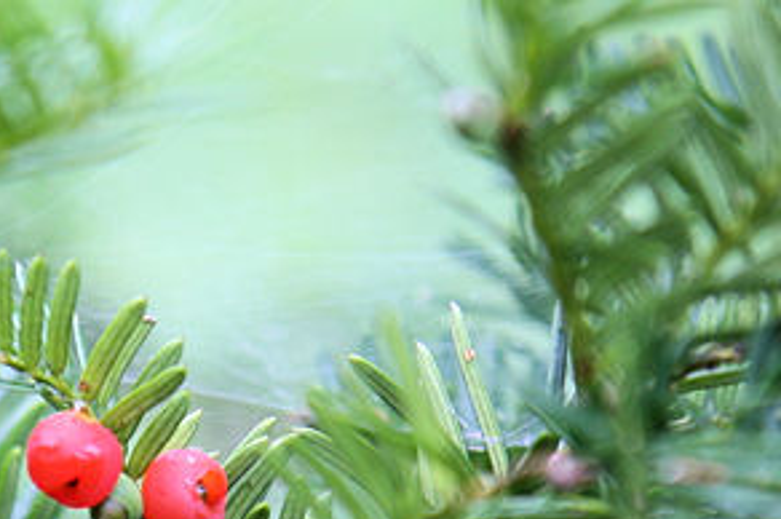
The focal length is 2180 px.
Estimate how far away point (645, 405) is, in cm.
22.0
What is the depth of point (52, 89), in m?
0.211
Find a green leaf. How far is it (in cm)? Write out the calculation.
Location: (477, 391)
Opposite edges: (453, 303), (504, 474)
Size in the image = √((504 − 453)² + (474 − 303)²) = 178 px
True size ≈ 2.4 cm
Distance = focal length × true size ÷ size in the image = 2180 × 2.4 ÷ 178 = 29.4 cm
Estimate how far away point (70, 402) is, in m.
0.309
